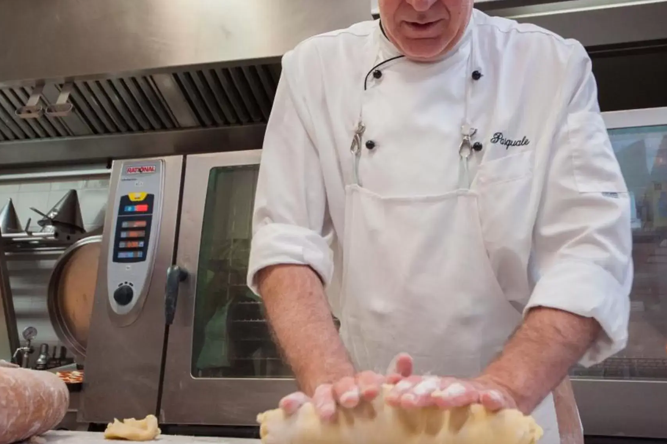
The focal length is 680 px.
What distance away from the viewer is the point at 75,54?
7.38ft

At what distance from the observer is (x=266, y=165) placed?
1.23 meters

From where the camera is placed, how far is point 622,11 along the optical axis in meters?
1.63

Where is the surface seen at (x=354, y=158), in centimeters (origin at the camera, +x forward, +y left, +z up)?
(121, -4, 11)

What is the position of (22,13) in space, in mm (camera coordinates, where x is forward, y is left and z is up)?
(2344, 1075, 726)

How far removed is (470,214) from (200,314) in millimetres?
1103

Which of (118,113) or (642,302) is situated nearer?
(642,302)

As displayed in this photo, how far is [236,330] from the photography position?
2.02 meters

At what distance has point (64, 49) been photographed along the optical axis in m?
2.27

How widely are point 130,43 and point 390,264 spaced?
4.79 feet

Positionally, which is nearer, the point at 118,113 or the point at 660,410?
the point at 660,410

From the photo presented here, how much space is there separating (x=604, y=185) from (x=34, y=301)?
241cm

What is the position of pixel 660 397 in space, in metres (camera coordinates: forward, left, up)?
(1.54, -0.74, -0.40)

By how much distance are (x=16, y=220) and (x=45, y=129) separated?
1.27ft

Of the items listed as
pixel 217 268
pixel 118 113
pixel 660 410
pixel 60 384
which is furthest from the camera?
pixel 118 113

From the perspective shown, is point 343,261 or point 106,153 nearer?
point 343,261

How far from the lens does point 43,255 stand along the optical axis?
2.79 meters

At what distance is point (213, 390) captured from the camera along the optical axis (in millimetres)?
1894

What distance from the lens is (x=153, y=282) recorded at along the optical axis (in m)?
2.03

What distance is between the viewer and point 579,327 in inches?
36.8

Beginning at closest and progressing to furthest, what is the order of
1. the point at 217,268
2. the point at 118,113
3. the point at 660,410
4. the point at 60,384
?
the point at 60,384 < the point at 660,410 < the point at 217,268 < the point at 118,113

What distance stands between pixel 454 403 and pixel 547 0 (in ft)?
4.07

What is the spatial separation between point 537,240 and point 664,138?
83cm
